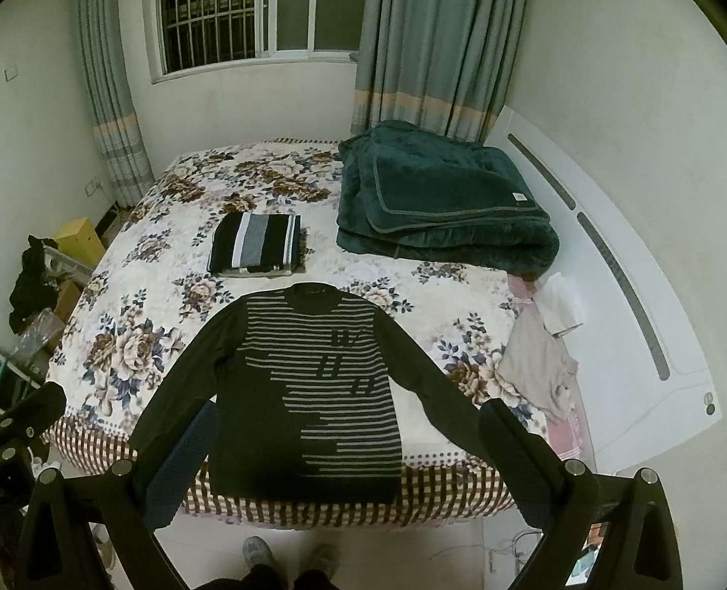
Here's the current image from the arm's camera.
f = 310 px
Q1. Which is nearer to the camera, would you say: the spot at <240, 111> or the beige garment at <537, 362>?
A1. beige garment at <537, 362>

Q2. What's the depth of the spot at <222, 124> in this frame? Report lengths in mm. Leave out the unit.
A2. 1567

Q3. Distance from camera to the spot at <504, 329>: does it exceed 480 millimeters?
A3. Yes

Q4. Checking: how far is the beige garment at <537, 362> from the spot at <478, 193>? Report lengths in mm. Leave out the unit.
A4. 519

Q5. Based on this photo, what's the distance between the spot at <222, 124> and the folded dark green blanket at <441, 202>? Report lengths in mm. Leave out the unit.
A5. 1558

Q6. Camera-to-folded dark green blanket at <441, 202> range? Report lengths in mm. Leave out the unit.
A6. 799

Q7. How far is the spot at <504, 329> from the spot at <175, 198>? Report lengths in mm. Leave out the unit.
A7. 1330

